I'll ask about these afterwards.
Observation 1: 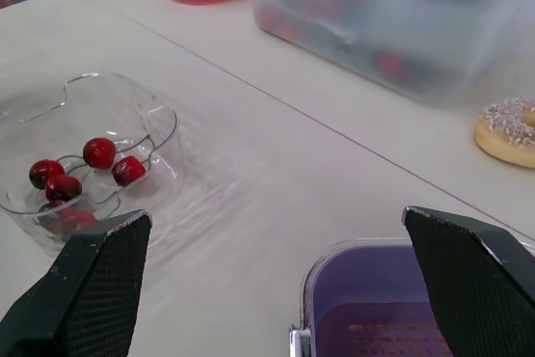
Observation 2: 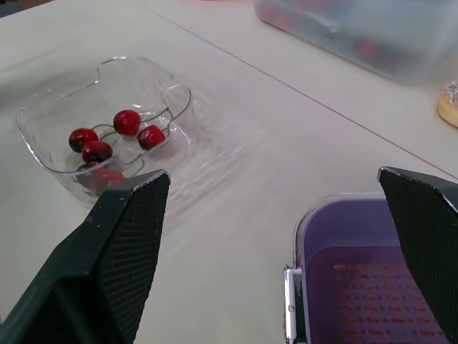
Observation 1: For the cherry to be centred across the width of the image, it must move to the right.
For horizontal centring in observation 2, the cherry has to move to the right.
